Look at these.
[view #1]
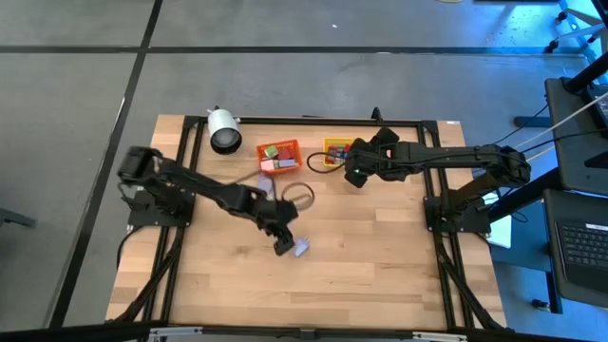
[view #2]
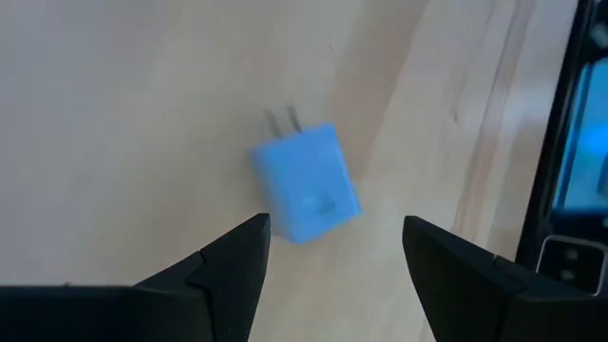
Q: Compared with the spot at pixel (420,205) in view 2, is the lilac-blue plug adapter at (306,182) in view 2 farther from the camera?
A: no
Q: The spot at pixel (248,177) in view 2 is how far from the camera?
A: 17.7 cm
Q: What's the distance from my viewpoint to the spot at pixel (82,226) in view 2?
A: 14.2 cm
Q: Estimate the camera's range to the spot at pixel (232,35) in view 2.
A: 17.5 cm
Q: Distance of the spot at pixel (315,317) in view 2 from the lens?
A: 19.2 cm
